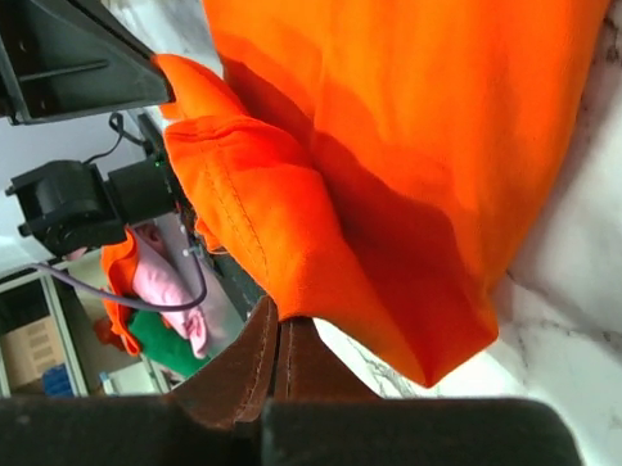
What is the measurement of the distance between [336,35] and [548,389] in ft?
0.401

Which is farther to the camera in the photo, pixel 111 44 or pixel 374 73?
pixel 111 44

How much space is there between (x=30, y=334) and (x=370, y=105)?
281.0 cm

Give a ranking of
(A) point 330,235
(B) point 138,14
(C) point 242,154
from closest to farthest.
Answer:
1. (A) point 330,235
2. (C) point 242,154
3. (B) point 138,14

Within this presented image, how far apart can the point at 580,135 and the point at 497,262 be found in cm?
3.7

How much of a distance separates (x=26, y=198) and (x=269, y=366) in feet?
1.515

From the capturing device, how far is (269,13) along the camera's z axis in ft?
0.651

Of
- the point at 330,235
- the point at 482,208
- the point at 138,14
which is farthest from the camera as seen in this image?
the point at 138,14

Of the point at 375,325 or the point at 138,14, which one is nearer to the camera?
the point at 375,325

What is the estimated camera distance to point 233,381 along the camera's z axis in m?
0.085

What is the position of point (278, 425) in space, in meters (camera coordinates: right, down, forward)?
(-0.002, 0.013, 0.033)

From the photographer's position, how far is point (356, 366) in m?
0.280

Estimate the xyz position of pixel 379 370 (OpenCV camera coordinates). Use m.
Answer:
(0.035, 0.070, 0.255)

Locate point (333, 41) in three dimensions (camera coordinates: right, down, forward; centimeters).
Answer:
(0.7, -5.8, 15.4)

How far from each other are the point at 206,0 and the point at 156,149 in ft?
1.093

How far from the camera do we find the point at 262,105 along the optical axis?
23.4cm

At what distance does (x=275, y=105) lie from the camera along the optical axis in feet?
0.726

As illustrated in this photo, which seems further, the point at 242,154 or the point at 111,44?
the point at 111,44

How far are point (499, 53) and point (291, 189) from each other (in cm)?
7.6

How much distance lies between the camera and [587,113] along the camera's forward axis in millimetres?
105

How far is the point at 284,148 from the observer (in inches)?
7.36

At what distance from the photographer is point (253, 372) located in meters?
0.089

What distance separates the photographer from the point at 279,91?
214 millimetres
